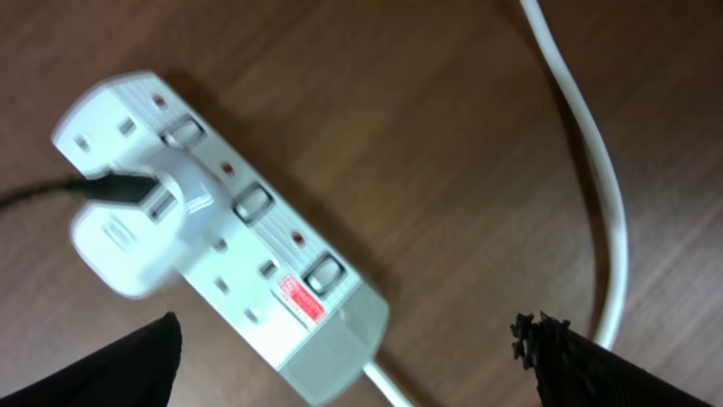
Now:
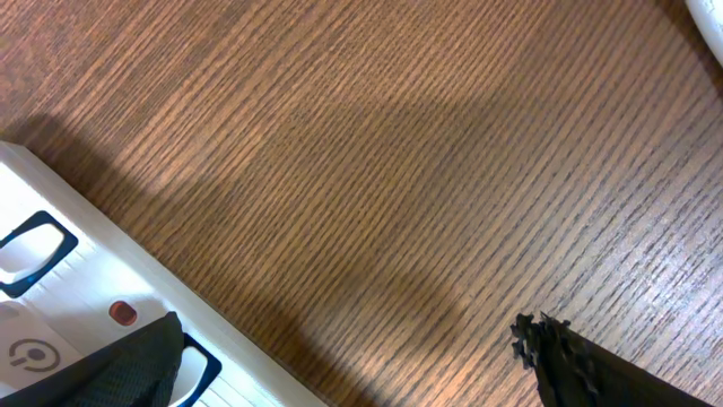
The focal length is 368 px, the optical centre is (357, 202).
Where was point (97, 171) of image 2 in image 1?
[209, 103]
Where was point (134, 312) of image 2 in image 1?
[233, 171]
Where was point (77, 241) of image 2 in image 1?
[208, 132]
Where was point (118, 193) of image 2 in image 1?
[221, 117]
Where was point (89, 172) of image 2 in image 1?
[204, 103]
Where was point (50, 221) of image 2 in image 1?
[195, 120]
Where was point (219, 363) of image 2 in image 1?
[277, 200]
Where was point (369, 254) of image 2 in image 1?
[359, 160]
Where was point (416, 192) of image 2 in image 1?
[387, 128]
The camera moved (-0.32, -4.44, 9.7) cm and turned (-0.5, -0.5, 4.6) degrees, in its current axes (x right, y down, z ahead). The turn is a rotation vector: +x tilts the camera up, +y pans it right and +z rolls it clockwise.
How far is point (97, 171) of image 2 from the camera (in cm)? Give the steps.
Match in image 1: (209, 103)
Lens distortion: small
Without the rotation = (209, 103) rotated by (0.5, 0.5, -4.6) degrees = (205, 112)
Disparity in x = 205 − 97 = 108 px
Pixels from centre = 205 − 357 = -152 px
Depth = (focal length × move right − pixels from centre × move ahead) ÷ disparity = (368 × (-0.32) − (-152) × 9.7) ÷ 108 = (-117.76 − (-1474.4)) ÷ 108 = 1356.64 ÷ 108 = 12.6 cm
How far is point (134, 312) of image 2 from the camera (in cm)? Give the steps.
Match in image 1: (233, 171)
Lens distortion: small
Without the rotation = (233, 171) rotated by (0.5, 0.5, -4.6) degrees = (234, 178)
Disparity in y = 178 − 312 = -134 px
Pixels from centre = 178 − 202 = -24 px
Depth = (focal length × move down − pixels from centre × move ahead) ÷ disparity = (368 × (-4.44) − (-24) × 9.7) ÷ (-134) = (-1633.92 − (-232.8)) ÷ (-134) = -1401.12 ÷ (-134) = 10.5 cm
